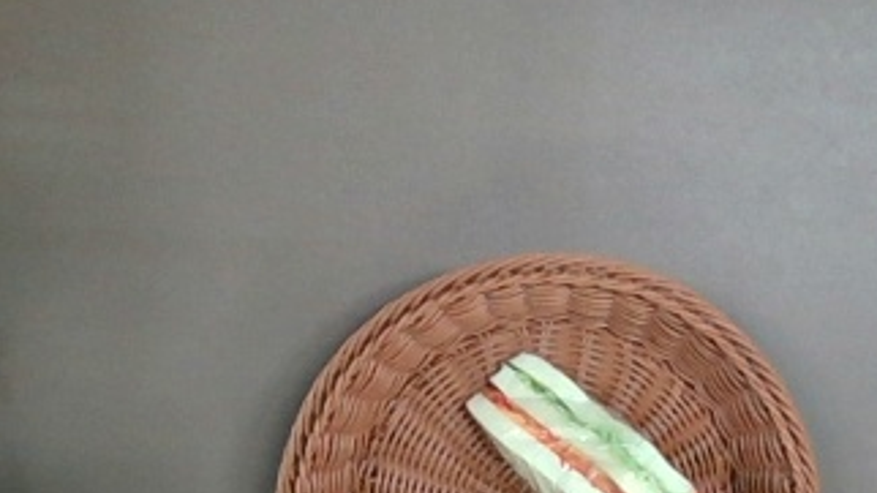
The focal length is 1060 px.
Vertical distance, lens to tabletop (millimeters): 606
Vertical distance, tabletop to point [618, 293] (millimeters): 48
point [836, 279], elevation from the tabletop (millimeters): 0
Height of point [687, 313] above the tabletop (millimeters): 52
